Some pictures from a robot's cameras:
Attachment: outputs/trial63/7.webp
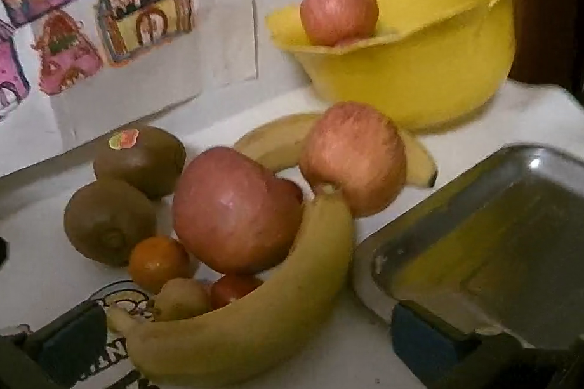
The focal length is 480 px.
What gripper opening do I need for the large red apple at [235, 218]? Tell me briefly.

Close to 6.6 cm.

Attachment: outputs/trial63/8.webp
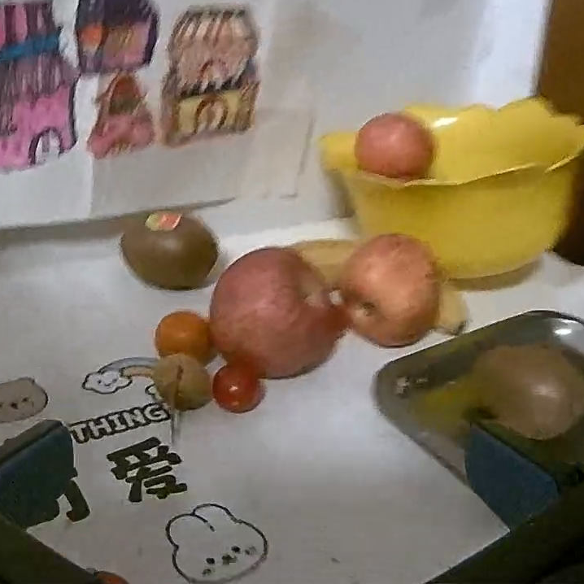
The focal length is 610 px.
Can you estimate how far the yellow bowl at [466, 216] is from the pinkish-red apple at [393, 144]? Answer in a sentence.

The distance is about 11.0 cm.

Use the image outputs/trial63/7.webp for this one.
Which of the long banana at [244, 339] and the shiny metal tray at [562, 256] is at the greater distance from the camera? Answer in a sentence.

The more distant is the shiny metal tray.

